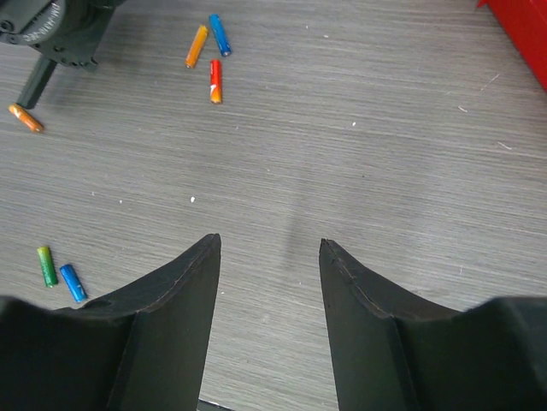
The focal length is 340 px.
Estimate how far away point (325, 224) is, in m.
0.312
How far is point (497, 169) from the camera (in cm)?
28.9
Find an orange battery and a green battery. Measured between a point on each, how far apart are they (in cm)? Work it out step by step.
Orange battery: pixel (198, 43), depth: about 33.5 cm
Green battery: pixel (46, 261), depth: about 35.2 cm
Offset across the image: about 27.7 cm
Depth offset = 35.2 - 33.5 = 1.7 cm
Straight-line distance = sqrt(offset across the image^2 + depth offset^2) = sqrt(27.7^2 + 1.7^2) = 27.8 cm
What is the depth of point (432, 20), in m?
0.305
